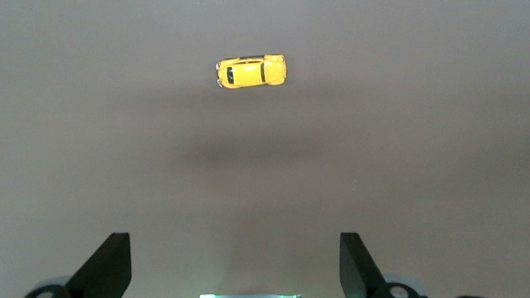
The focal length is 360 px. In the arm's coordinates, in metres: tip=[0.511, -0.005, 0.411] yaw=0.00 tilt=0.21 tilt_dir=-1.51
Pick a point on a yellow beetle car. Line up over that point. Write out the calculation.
Yellow beetle car: at (252, 70)
Going straight down, the gripper lands at: (247, 70)
Offset right in the image ≈ 0.007 m
Offset up in the image ≈ -0.001 m
Image right, in the arm's axes = (cos(yaw), sin(yaw)) = (cos(0.00), sin(0.00)) = (1.000, 0.000)
Image up, in the arm's axes = (-sin(yaw), cos(yaw)) = (0.000, 1.000)
Move = offset right × image right + offset up × image up = 0.007 × (1.000, 0.000) + (-0.001) × (0.000, 1.000) = (0.007, -0.001) m
Goal = tip + move = (0.511, -0.005) + (0.007, -0.001) = (0.518, -0.006) m
Distance to move = √(0.007² + (-0.001)²) = 0.007 m
Lined up to begin with (within 0.02 m)? 0.007 < 0.02, so yes
